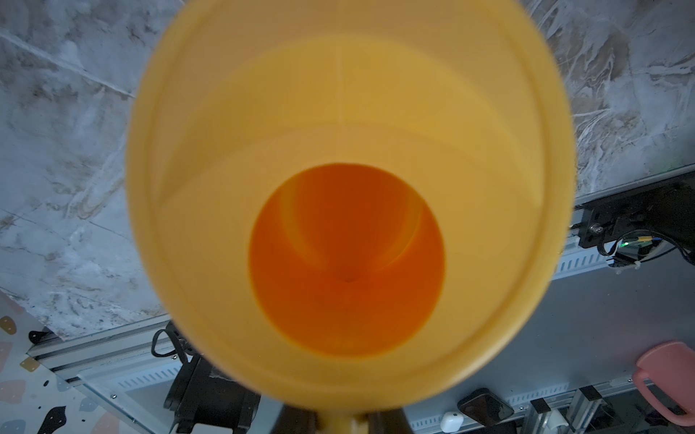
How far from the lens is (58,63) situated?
0.692 feet

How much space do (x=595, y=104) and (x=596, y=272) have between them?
0.886 ft

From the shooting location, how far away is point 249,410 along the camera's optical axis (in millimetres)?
264

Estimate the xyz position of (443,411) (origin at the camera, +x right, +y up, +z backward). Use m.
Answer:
(0.237, -0.409, -0.571)

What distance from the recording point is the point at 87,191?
0.861ft

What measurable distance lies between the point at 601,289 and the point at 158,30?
689 millimetres

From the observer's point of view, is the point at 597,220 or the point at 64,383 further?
the point at 64,383

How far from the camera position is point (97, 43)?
207mm

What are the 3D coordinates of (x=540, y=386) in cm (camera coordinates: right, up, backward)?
(46.0, -34.9, -56.2)

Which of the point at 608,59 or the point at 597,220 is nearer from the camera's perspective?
the point at 608,59

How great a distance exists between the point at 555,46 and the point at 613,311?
1.566 feet

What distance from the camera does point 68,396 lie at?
39.7 cm

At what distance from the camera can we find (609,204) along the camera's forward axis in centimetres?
32.4

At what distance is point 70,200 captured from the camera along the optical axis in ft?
0.869

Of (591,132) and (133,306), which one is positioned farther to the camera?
(133,306)

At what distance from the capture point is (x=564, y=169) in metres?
0.047

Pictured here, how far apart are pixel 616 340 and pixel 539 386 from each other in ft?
0.590
